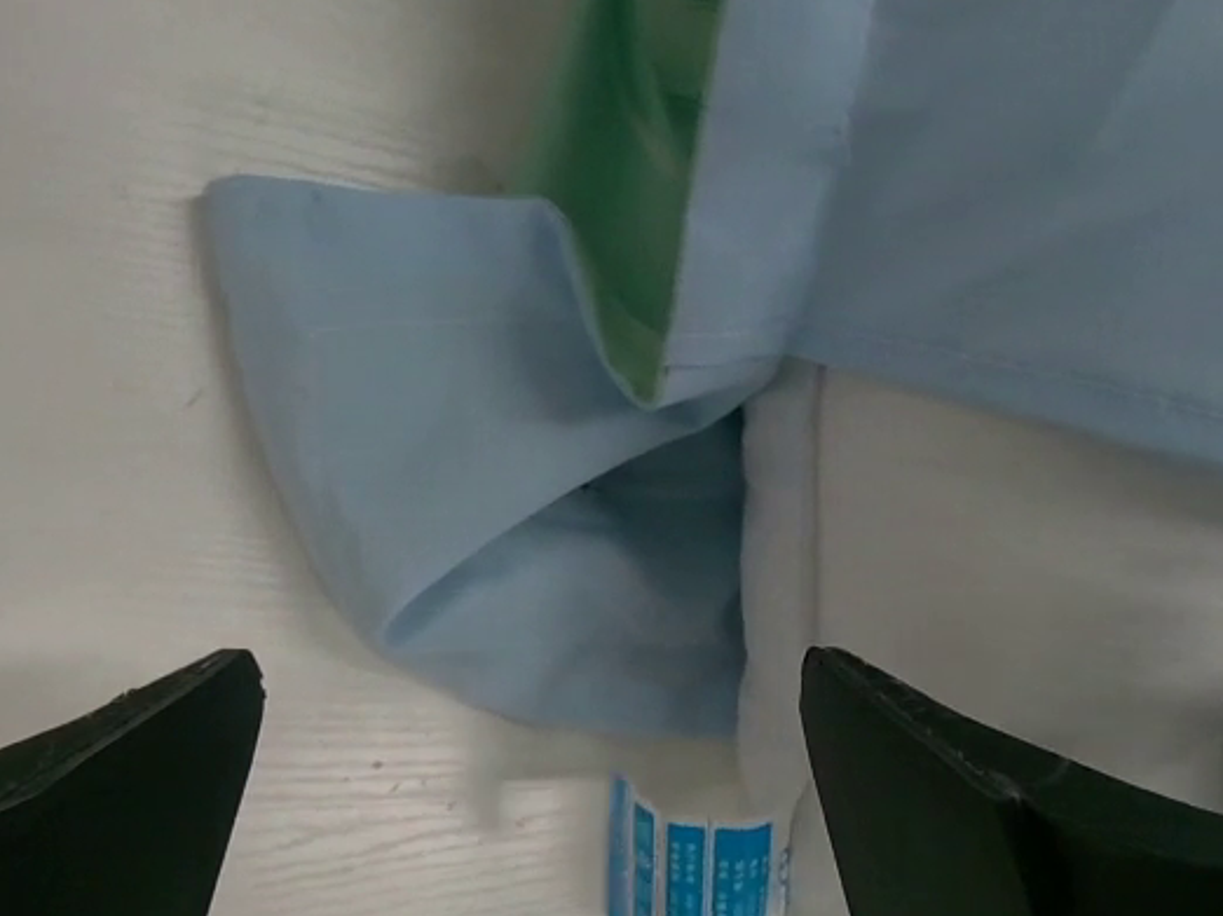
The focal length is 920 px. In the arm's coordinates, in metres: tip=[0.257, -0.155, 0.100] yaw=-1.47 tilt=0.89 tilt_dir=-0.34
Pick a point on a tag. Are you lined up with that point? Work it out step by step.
Tag: at (694, 889)
Spot straight below the gripper: (396, 611)
Error right in the image ≈ 0.062 m
Error up in the image ≈ -0.068 m
Image right, in the arm's axes = (cos(yaw), sin(yaw)) = (cos(-1.47), sin(-1.47)) = (0.101, -0.995)
Image up, in the arm's axes = (-sin(yaw), cos(yaw)) = (0.995, 0.101)
Move = error right × image right + error up × image up = 0.062 × (0.101, -0.995) + (-0.068) × (0.995, 0.101) = (-0.061, -0.069) m
New position = tip + move = (0.257, -0.155) + (-0.061, -0.069) = (0.196, -0.224) m
Distance to move = √((-0.061)² + (-0.069)²) = 0.092 m
Lined up (within 0.02 m)? 0.092 ≥ 0.02, so no
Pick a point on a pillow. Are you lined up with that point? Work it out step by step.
Pillow: at (1022, 603)
Spot straight below the gripper: (396, 611)
Error right in the image ≈ 0.108 m
Error up in the image ≈ 0.004 m
Image right, in the arm's axes = (cos(yaw), sin(yaw)) = (cos(-1.47), sin(-1.47)) = (0.101, -0.995)
Image up, in the arm's axes = (-sin(yaw), cos(yaw)) = (0.995, 0.101)
Move = error right × image right + error up × image up = 0.108 × (0.101, -0.995) + 0.004 × (0.995, 0.101) = (0.015, -0.107) m
New position = tip + move = (0.257, -0.155) + (0.015, -0.107) = (0.272, -0.262) m
Distance to move = √(0.015² + (-0.107)²) = 0.108 m
Lined up (within 0.02 m)? 0.108 ≥ 0.02, so no
